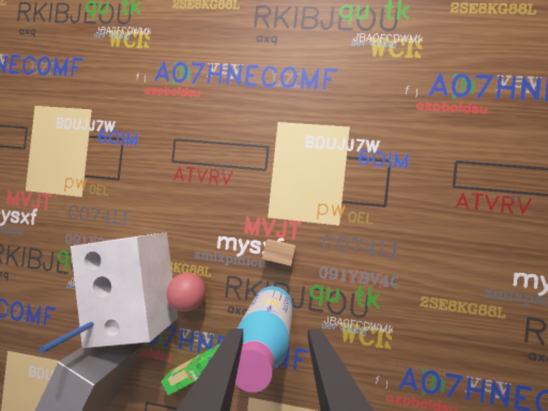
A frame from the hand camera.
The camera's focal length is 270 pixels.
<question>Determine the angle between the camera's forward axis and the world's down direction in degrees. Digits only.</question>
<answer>7</answer>
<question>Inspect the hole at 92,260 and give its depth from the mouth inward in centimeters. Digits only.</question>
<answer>1.8</answer>
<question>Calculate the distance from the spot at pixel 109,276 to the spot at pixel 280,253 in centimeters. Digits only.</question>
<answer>18.1</answer>
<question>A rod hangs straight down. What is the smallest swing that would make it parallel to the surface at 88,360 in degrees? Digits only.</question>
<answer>0</answer>
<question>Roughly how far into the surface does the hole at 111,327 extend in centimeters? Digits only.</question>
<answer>0.6</answer>
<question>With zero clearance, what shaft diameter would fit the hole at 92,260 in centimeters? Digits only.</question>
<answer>2.0</answer>
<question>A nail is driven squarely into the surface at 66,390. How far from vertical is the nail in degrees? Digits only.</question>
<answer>0</answer>
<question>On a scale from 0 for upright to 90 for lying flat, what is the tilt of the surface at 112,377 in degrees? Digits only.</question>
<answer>0</answer>
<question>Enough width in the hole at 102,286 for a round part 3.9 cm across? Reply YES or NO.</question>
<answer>NO</answer>
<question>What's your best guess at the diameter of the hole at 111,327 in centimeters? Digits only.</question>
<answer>1.7</answer>
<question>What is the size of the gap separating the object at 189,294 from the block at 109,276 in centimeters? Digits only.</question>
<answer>0.5</answer>
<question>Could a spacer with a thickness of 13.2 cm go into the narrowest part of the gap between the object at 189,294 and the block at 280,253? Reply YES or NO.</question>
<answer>NO</answer>
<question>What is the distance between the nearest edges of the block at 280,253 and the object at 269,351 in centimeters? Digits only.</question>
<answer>3.2</answer>
